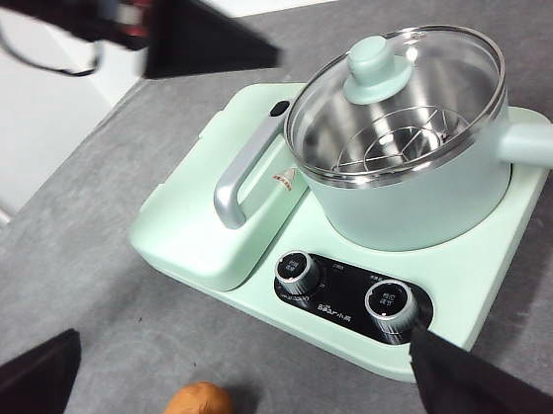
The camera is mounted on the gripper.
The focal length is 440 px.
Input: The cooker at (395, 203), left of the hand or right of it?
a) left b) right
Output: b) right
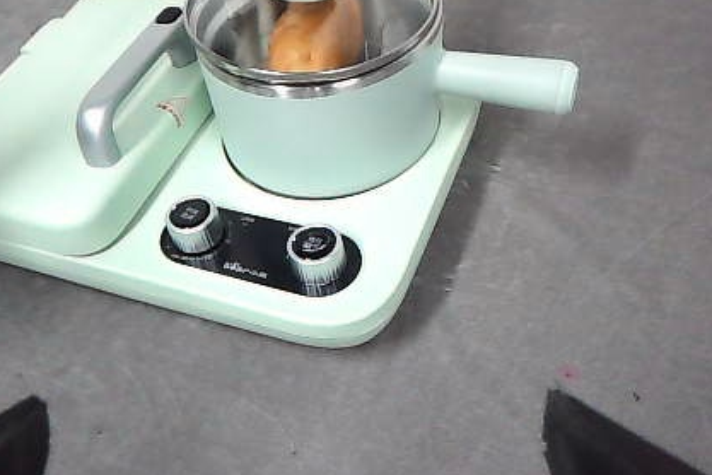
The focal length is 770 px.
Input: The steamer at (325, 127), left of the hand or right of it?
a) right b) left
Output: a) right
